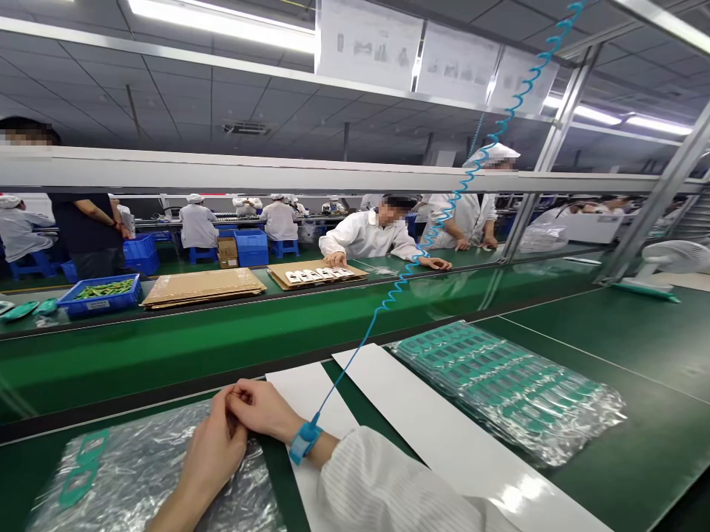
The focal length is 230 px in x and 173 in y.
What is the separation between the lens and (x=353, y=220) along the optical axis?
4.424 ft

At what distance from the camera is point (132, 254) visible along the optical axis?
2.343 metres

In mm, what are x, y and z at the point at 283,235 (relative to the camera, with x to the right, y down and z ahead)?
(-1138, -655, 3536)

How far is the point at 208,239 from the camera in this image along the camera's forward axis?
10.183 ft

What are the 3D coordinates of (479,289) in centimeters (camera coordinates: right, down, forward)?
(102.2, 26.6, 228.6)

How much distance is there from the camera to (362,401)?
0.405 metres

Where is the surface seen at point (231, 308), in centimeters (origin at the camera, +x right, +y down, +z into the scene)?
(-42.0, 19.7, 72.3)

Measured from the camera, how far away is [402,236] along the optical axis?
157.9 centimetres

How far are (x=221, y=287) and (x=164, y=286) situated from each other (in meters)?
0.227

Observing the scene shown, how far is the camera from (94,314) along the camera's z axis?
21.28 inches

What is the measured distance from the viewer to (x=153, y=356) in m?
0.406

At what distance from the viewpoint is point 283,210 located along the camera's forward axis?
326.1cm

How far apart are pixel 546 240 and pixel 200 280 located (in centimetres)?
226.6

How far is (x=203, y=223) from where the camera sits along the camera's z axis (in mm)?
2957
